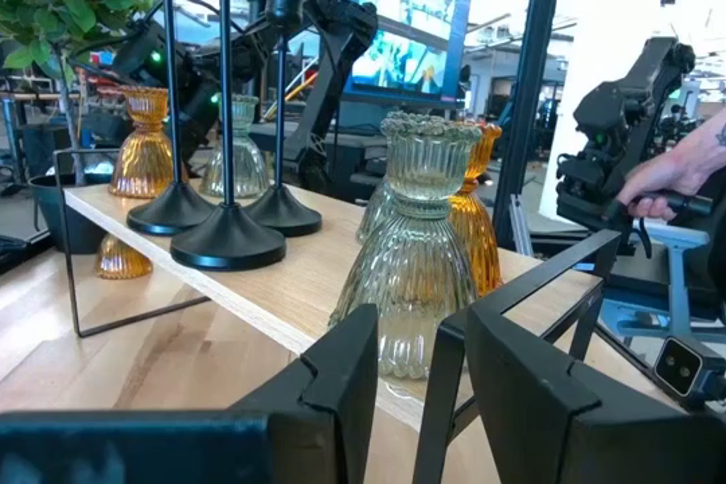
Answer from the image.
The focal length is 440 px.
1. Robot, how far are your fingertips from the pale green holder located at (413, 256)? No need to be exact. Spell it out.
Fifty millimetres
